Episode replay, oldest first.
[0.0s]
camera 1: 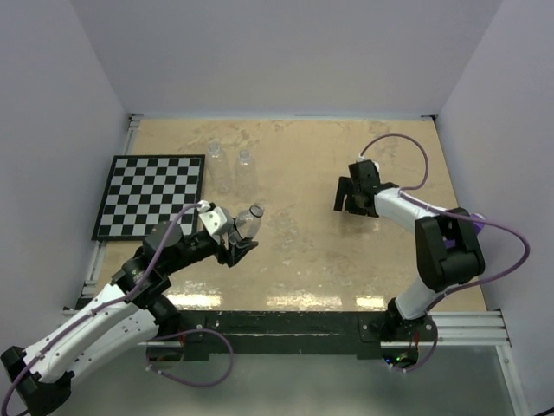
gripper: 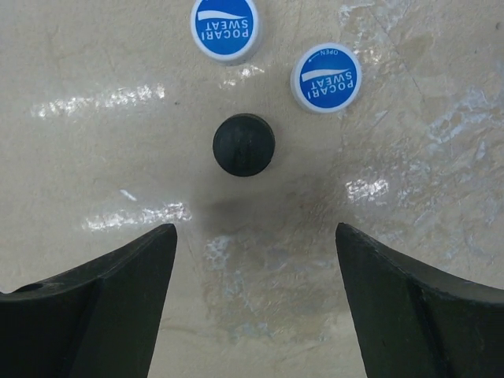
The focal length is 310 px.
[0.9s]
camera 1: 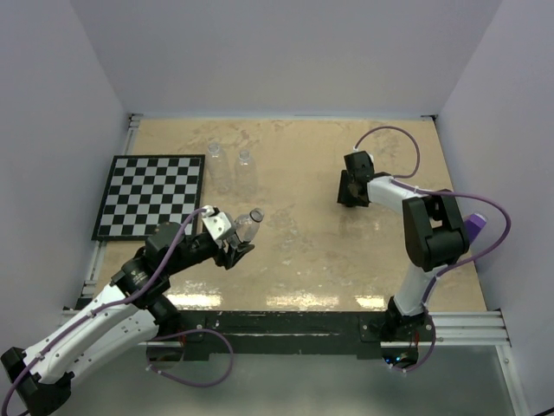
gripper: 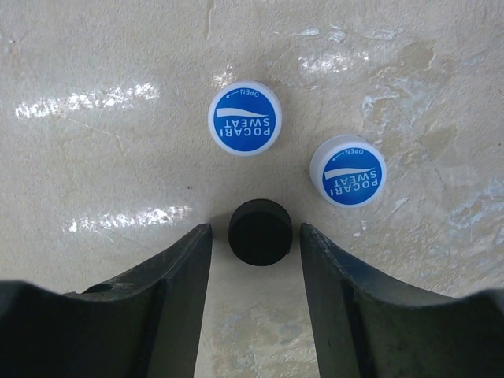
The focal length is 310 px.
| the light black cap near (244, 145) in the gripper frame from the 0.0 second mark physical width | 3 centimetres. |
